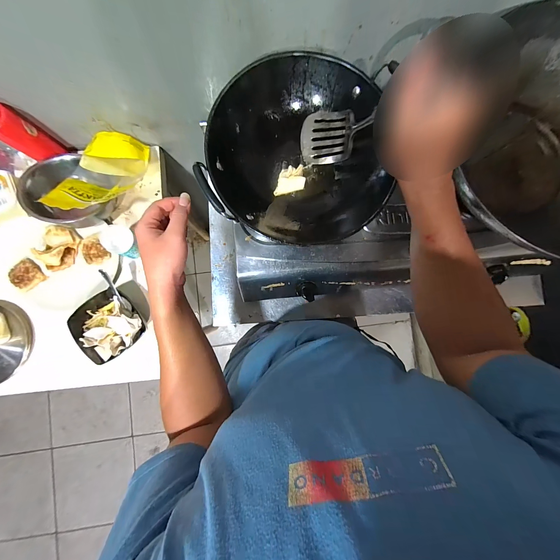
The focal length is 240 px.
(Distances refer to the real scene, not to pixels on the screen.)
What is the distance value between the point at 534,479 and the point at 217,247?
1.897 feet

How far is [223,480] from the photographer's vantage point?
187mm

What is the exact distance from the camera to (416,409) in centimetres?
20.4

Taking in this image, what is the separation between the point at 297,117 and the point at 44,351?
0.81 meters

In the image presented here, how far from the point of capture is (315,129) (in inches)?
16.55

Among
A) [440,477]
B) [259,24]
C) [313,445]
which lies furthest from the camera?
[259,24]

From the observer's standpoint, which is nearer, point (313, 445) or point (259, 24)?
point (313, 445)

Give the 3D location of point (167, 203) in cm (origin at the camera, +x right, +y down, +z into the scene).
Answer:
(-15.8, -10.7, 34.0)

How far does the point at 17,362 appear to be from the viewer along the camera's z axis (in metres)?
0.58

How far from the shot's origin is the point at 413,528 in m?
0.14

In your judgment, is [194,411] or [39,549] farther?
[39,549]

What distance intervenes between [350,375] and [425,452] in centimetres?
10.5

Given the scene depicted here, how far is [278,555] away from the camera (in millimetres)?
139

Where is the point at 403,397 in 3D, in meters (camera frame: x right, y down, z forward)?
(0.113, 0.108, 0.224)

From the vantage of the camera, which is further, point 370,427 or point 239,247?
point 239,247

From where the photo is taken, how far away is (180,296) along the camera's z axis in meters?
0.33

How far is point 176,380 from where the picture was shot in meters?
0.33

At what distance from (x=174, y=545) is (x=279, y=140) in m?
0.54

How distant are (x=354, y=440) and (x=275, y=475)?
0.213 feet

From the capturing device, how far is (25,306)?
1.973 ft

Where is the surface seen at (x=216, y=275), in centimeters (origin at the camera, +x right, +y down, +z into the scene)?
(-15.4, -1.0, 59.5)

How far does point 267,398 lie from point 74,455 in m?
1.57

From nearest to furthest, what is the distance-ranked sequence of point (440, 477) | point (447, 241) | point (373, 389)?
point (440, 477), point (373, 389), point (447, 241)
